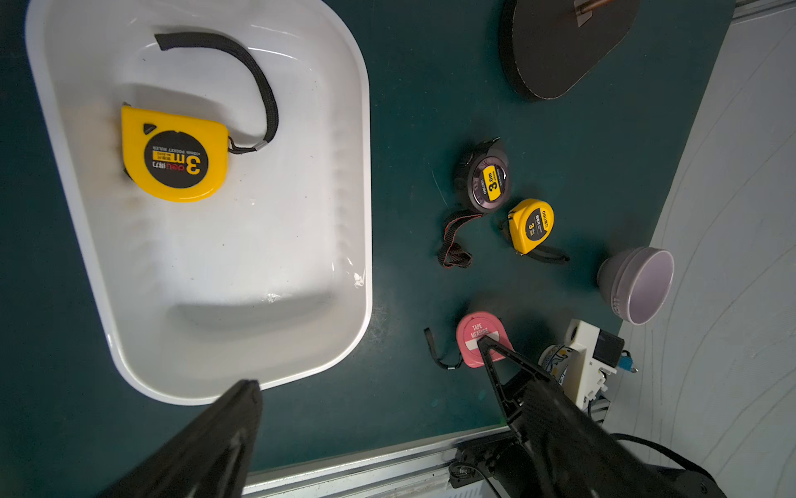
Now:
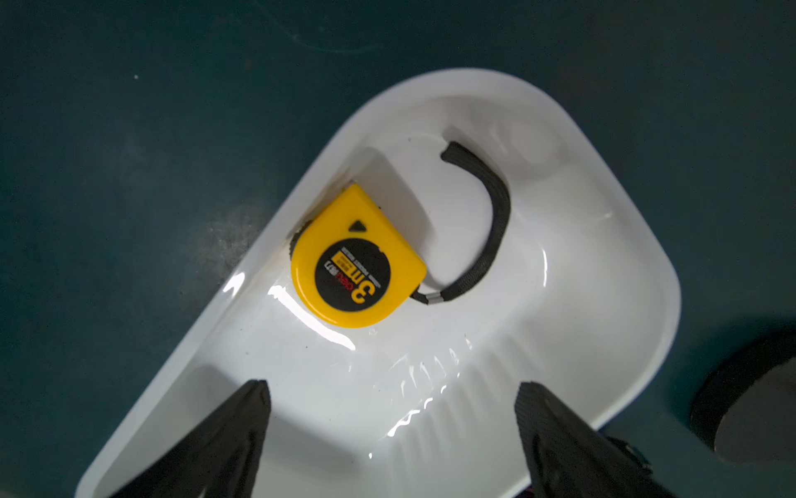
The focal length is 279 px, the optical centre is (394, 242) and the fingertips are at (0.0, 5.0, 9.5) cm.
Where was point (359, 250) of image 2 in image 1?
[165, 141]
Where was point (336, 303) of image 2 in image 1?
[184, 184]
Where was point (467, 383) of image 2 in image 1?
[340, 183]
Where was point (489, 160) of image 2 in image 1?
[195, 28]
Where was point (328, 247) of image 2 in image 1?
[144, 153]
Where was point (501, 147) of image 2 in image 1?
[191, 14]
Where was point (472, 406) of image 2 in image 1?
[356, 193]
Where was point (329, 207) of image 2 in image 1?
[122, 130]
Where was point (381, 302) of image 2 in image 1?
[210, 163]
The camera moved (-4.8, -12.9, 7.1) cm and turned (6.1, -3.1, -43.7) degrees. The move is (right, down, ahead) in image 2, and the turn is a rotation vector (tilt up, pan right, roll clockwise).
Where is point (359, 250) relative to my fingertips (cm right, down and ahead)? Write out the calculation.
In image 1: (165, 141)
Lens distortion: small
With the camera's turn undone = (165, 141) rotated by (-6.1, 3.1, 43.7) degrees = (309, 61)
Parallax in y = 61 - 250 = -189 px
Pixels from centre = 61 - 242 = -181 px
Depth = (focal length · move down - pixels from centre · move ahead) / parallax = (279 · (-12.9) - (-181) · 7.1) / (-189) = (-3599.1 - (-1285.1)) / (-189) = -2314 / (-189) = 12.2 cm
Right of the camera = (x - centre x) · depth / focal length = (359 - 394) · 12.2 / 279 = -1.5 cm
Down from the camera = (y - centre y) · depth / focal length = (250 - 242) · 12.2 / 279 = 0.3 cm
From the fingertips = (right, down, depth) - fingertips = (-1.5, 0.3, 12.2) - (0.0, 5.0, 9.5) = (-1.5, -4.7, 2.7) cm
Between the fingers? no
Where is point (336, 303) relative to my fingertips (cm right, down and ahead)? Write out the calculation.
In image 1: (184, 184)
Lens distortion: small
With the camera's turn undone = (184, 184) rotated by (-6.1, 3.1, 43.7) degrees = (293, 99)
Parallax in y = 99 - 303 = -204 px
Pixels from centre = 99 - 242 = -143 px
Depth = (focal length · move down - pixels from centre · move ahead) / parallax = (279 · (-12.9) - (-143) · 7.1) / (-204) = (-3599.1 - (-1015.3)) / (-204) = -2583.8 / (-204) = 12.7 cm
Right of the camera ≈ -2.6 cm
Down from the camera ≈ 2.6 cm
From the fingertips = (right, down, depth) - fingertips = (-2.6, 2.6, 12.7) - (0.0, 5.0, 9.5) = (-2.6, -2.4, 3.2) cm
Between the fingers? no
